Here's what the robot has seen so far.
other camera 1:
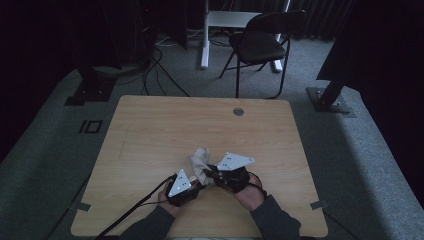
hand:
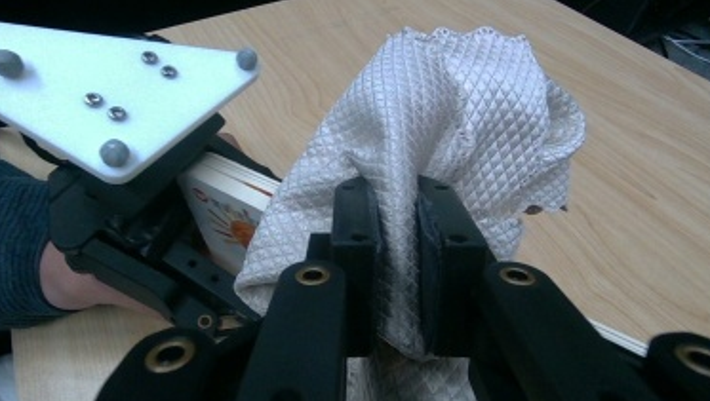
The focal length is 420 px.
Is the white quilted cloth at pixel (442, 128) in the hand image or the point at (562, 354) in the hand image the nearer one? the point at (562, 354) in the hand image
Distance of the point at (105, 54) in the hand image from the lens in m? 0.114 m
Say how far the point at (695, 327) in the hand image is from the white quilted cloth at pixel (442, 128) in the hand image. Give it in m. 0.238 m
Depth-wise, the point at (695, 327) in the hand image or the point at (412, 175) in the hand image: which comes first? the point at (412, 175) in the hand image
